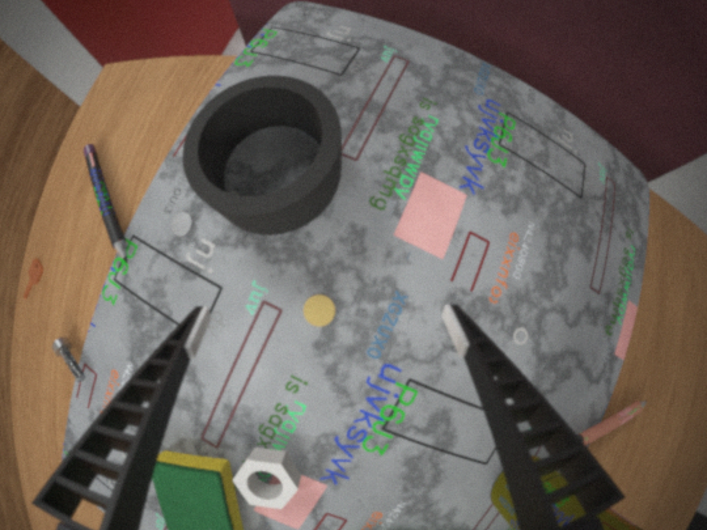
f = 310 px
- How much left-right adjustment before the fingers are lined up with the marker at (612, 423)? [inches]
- About 9.7 in right.
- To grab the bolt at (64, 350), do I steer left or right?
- Left, that's it.
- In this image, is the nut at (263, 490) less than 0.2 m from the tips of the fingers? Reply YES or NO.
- YES
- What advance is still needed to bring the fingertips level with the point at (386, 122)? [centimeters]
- 15.1 cm along the approach axis.
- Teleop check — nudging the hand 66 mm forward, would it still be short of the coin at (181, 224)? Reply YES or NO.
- YES
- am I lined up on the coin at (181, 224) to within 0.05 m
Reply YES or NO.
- NO
